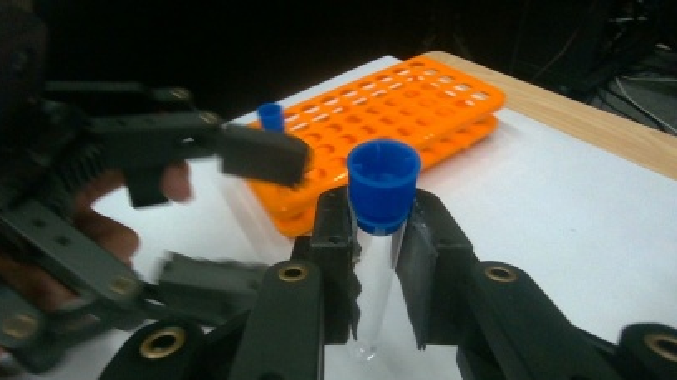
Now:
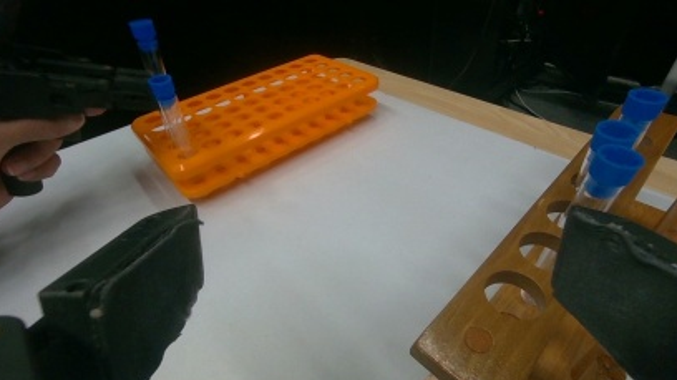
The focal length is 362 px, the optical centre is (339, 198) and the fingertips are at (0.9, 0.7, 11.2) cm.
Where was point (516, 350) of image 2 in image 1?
out of view
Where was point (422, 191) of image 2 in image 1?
[566, 252]
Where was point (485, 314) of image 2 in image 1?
out of view
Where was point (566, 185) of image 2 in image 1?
out of view
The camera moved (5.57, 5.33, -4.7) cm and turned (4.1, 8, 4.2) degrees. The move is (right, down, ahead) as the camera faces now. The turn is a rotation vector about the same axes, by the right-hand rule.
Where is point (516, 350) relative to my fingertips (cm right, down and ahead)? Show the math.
In image 1: out of view, so can't triangulate
Depth by eye ≈ 12.6 cm
Right of the camera = (x - centre x) · depth / focal length = (516 - 339) · 12.6 / 362 = 6.2 cm
Down from the camera = (y - centre y) · depth / focal length = (350 - 198) · 12.6 / 362 = 5.3 cm
Offset = (right, down, depth) - fingertips = (6.2, 5.3, 12.6) - (0.9, 0.7, 11.2) = (5.3, 4.6, 1.4) cm
Would the fingertips close on that exact spot? no
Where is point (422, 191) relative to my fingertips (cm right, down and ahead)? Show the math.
In image 1: (566, 252)
Lens distortion: small
With the camera's turn undone = (566, 252) rotated by (-4.1, -8, -4.2) degrees = (507, 260)
Shift in x = 507 - 422 = 85 px
Pixels from centre = 507 - 339 = 168 px
Depth = (focal length · move right - pixels from centre · move ahead) / shift = (362 · 5.57 - 168 · (-4.7)) / 85 = (2016.34 - (-789.6)) / 85 = 2805.94 / 85 = 33.0 cm
Right of the camera = (x - centre x) · depth / focal length = (422 - 339) · 33.0 / 362 = 7.6 cm
Down from the camera = (y - centre y) · depth / focal length = (191 - 198) · 33.0 / 362 = -0.6 cm
Offset = (right, down, depth) - fingertips = (7.6, -0.6, 33.0) - (0.9, 0.7, 11.2) = (6.7, -1.3, 21.8) cm
Would the fingertips close on that exact spot? no
